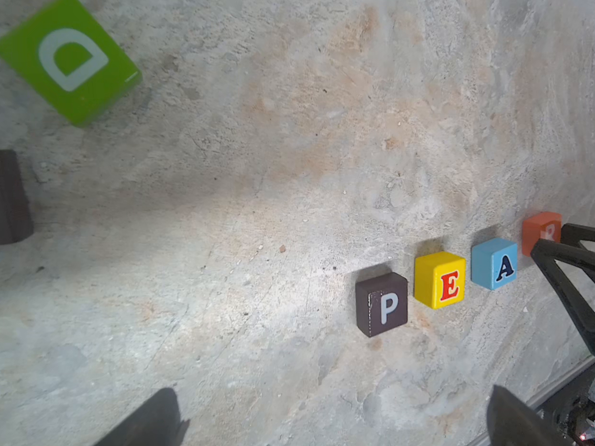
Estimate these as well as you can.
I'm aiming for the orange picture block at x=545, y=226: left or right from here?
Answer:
right
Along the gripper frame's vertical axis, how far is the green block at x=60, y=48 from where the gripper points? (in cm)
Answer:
8.7 up
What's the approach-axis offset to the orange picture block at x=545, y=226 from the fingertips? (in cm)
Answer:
16.8
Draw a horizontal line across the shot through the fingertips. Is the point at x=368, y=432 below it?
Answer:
yes
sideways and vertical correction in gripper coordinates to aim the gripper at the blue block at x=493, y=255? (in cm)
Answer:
11.4 to the right and 4.1 down
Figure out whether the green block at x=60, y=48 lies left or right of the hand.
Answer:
left
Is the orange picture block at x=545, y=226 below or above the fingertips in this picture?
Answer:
above
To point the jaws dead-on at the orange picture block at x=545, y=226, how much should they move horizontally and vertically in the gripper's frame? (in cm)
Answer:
17.1 to the right and 3.7 down
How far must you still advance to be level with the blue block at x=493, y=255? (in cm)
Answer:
13.2
